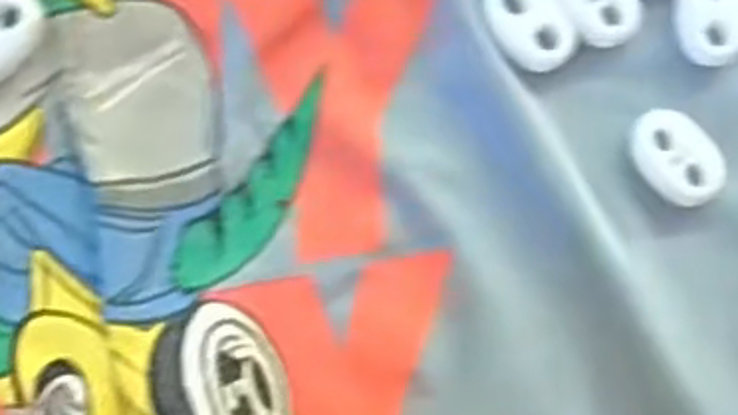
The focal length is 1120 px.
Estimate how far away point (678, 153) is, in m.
0.238
